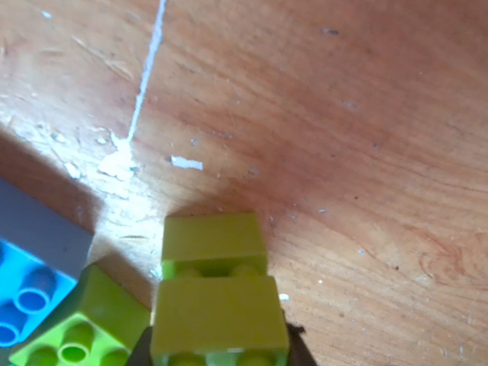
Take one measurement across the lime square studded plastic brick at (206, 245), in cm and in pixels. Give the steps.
Actual size ≈ 3.1 cm
Edge pixels: (162, 248), (263, 243)
Size in the image = √((263 - 162)² + (248 - 243)²) = 101 px
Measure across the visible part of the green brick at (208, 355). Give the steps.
Actual size ≈ 3.2 cm
Edge pixels: (152, 358), (288, 352)
Size in the image = √((288 - 152)² + (358 - 352)²) = 136 px
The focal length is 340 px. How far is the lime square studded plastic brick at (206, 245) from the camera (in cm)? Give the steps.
Depth = focal length · actual size / size in the image = 340 · 3.1 / 101 = 10.4 cm
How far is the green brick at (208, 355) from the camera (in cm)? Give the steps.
Depth = focal length · actual size / size in the image = 340 · 3.2 / 136 = 8.0 cm
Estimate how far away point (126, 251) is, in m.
0.12
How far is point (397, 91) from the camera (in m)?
0.10
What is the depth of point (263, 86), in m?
0.10
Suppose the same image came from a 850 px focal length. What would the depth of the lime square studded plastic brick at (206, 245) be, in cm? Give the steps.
Depth = focal length · actual size / size in the image = 850 · 3.1 / 101 = 26.1 cm
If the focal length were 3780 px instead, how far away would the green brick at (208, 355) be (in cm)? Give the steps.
Depth = focal length · actual size / size in the image = 3780 · 3.2 / 136 = 88.9 cm
